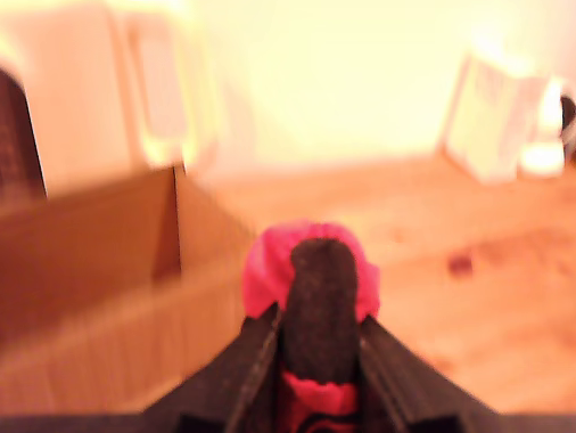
1. From where the camera sits, does the spot at pixel (104,171) lie nearer than the spot at pixel (83,359)? Reply YES or NO.
NO.
2. Q: distance between the spot at pixel (348,178) and the spot at pixel (290,325) (centimetres)? A rough figure will do. Use a full sentence.
distance from the spot at pixel (348,178) to the spot at pixel (290,325) is roughly 60cm
3. The spot at pixel (290,325) is it farther from camera than the spot at pixel (264,23)? Reply YES or NO.
NO.
4. Which one is farther, camera-wise: the spot at pixel (146,169) or the spot at pixel (348,178)? Use a full sentence.
Comparing the spot at pixel (146,169) with the spot at pixel (348,178), the object at greater depth is the spot at pixel (348,178).
5. Is it more than 80cm from the camera to the spot at pixel (136,292)? Reply YES or NO.
NO.
